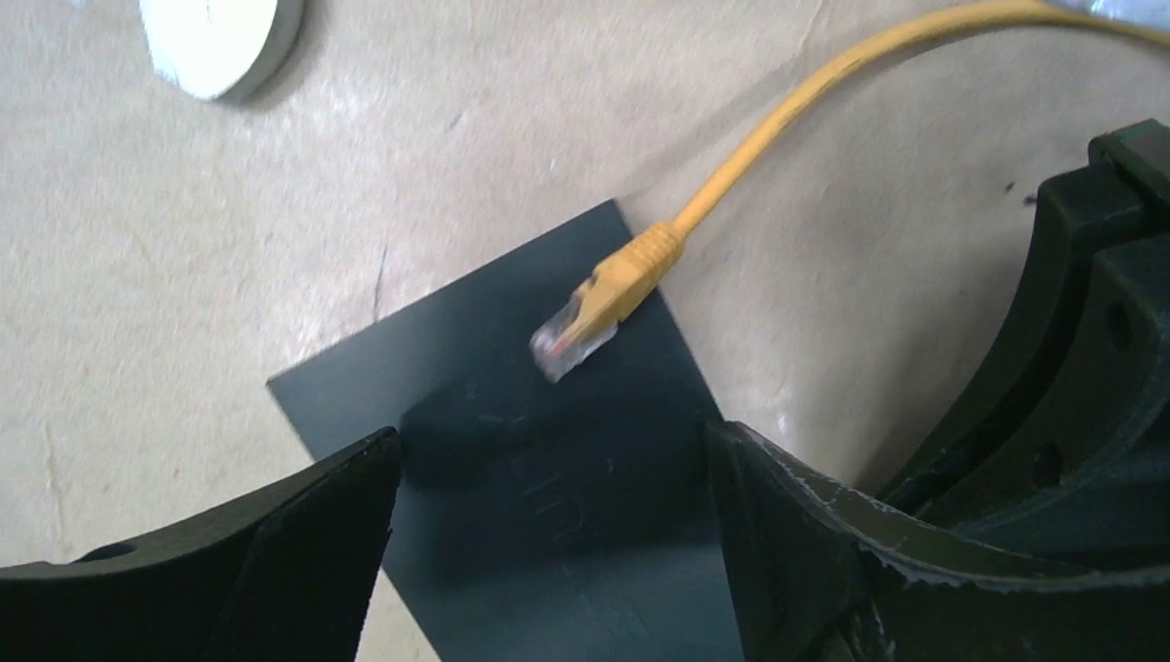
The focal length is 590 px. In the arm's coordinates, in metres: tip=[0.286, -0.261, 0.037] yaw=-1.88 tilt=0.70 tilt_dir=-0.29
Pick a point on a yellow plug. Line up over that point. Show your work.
Yellow plug: pixel (607, 297)
Spot straight below the gripper: (562, 433)
Offset right in the picture ≈ 0.011 m
Offset up in the picture ≈ 0.034 m
Picture right, in the arm's axes = (cos(yaw), sin(yaw)) = (cos(-1.88), sin(-1.88)) = (-0.304, -0.953)
Picture up, in the arm's axes = (-sin(yaw), cos(yaw)) = (0.953, -0.304)
Move = offset right * picture right + offset up * picture up = 0.011 * (-0.304, -0.953) + 0.034 * (0.953, -0.304) = (0.029, -0.021) m
Target = tip + move = (0.286, -0.261) + (0.029, -0.021) = (0.315, -0.282) m
Distance to move = sqrt(0.029^2 + (-0.021)^2) = 0.036 m
Lined up already (within 0.02 m)? 0.036 >= 0.02, so no
